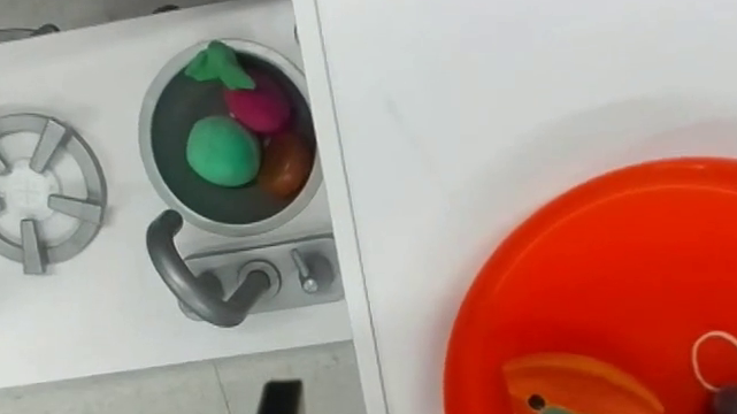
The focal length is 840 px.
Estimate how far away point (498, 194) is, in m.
0.343
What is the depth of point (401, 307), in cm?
35.5
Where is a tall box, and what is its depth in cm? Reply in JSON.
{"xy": [627, 43], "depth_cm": 32.5}
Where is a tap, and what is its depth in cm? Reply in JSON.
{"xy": [184, 278], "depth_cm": 58.8}
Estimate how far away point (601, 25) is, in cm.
32.3
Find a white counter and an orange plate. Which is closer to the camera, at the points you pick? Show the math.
White counter: pixel (112, 336), depth ≈ 79.0 cm
Orange plate: pixel (663, 251), depth ≈ 33.7 cm
Compare the depths: 33.7 < 79.0
Closer to the camera: orange plate
